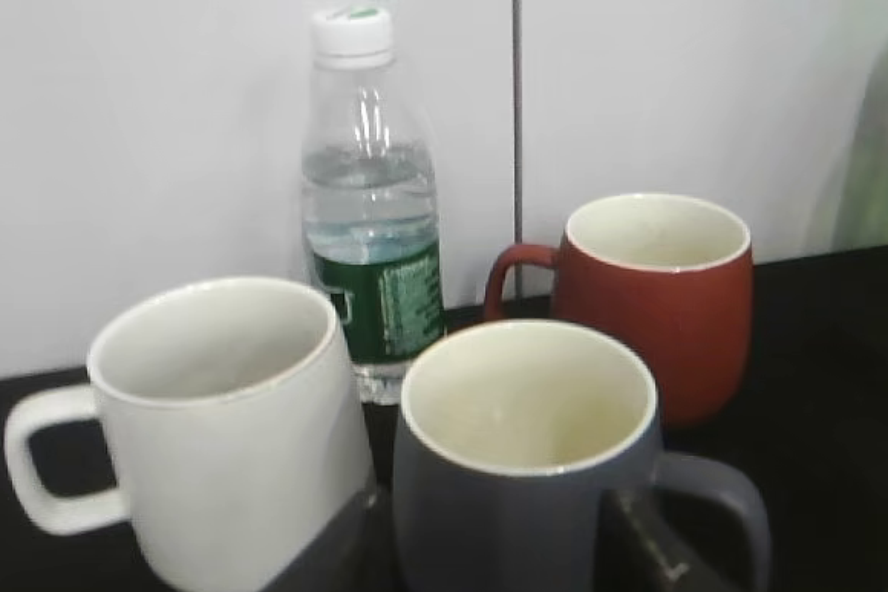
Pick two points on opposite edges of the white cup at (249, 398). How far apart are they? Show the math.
Physical size ≈ 11.0 cm
Opposite edges: (103, 527), (338, 321)
Size in pixels = √((338 − 103)² + (527 − 321)²) = 313 px
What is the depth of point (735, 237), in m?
0.318
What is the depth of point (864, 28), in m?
0.397
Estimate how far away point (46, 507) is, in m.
0.255
